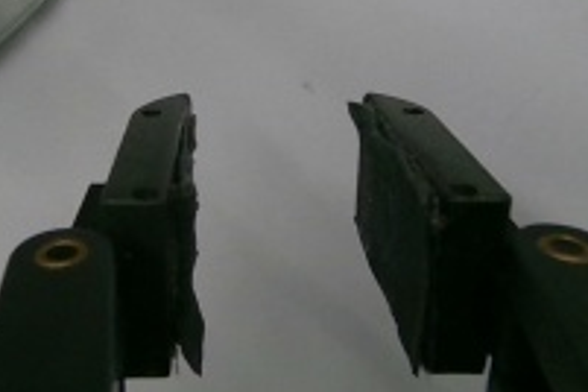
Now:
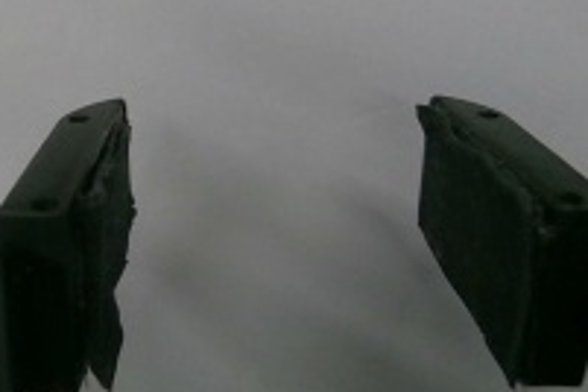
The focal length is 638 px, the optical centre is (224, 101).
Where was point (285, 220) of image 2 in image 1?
out of view
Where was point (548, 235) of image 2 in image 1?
on the gripper
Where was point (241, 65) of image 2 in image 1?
out of view
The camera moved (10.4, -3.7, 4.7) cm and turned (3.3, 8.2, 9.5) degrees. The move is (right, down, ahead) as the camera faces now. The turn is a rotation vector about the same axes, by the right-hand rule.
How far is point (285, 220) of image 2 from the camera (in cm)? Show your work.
Match in image 1: out of view, so can't triangulate
Estimated depth ~ 11.8 cm
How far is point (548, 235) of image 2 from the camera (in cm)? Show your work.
Match in image 1: it moves with the camera, so can't triangulate
Estimated depth ~ 6.5 cm
